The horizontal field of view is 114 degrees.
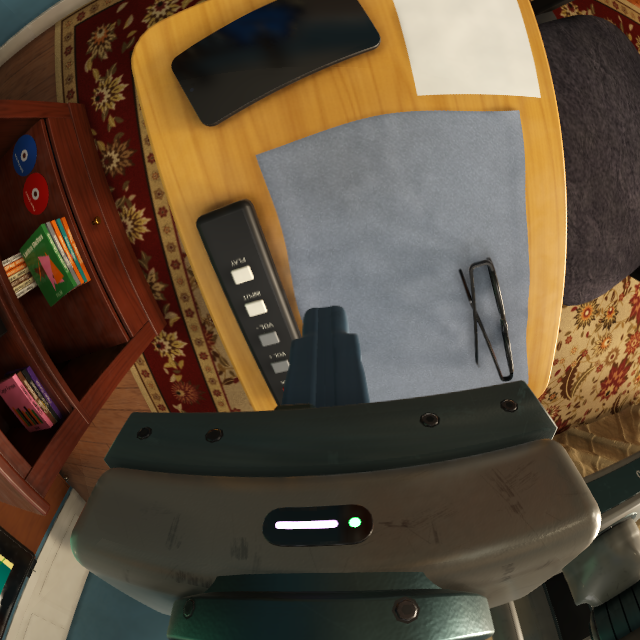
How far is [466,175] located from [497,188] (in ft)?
0.105

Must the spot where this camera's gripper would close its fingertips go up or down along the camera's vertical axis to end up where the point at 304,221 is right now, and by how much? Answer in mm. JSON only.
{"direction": "up", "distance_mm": 80}

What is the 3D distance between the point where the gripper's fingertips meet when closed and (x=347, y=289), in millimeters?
115

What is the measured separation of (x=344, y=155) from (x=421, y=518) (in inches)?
9.35

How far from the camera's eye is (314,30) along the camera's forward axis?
16.9 cm

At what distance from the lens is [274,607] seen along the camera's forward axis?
1.16 inches

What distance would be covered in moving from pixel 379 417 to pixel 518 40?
31.8cm

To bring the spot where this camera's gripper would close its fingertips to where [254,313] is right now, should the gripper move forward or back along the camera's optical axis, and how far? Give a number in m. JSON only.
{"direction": "forward", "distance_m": 0.096}

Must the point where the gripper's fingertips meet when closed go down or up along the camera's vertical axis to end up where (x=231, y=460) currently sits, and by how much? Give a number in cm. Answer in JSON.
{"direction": "down", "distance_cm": 2.8}

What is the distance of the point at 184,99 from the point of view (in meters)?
0.198

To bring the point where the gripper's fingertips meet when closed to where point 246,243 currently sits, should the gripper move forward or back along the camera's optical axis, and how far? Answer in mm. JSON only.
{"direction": "forward", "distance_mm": 72}

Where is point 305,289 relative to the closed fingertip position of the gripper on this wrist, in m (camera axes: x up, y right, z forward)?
(0.028, -0.016, 0.110)

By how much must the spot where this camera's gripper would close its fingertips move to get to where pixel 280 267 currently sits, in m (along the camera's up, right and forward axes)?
(0.046, -0.036, 0.102)

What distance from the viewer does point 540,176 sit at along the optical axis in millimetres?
221

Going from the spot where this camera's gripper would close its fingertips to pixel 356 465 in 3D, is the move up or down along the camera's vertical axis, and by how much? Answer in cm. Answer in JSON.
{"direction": "down", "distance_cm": 2.7}

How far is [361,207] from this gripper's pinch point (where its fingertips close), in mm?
123

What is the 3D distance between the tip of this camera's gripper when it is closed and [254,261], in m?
0.106

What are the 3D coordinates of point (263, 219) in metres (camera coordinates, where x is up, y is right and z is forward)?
(0.080, -0.045, 0.247)

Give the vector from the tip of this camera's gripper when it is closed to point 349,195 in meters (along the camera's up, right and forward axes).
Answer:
(0.099, 0.020, 0.073)

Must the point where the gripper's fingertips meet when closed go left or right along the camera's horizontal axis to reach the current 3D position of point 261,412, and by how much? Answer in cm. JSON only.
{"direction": "left", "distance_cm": 1.8}
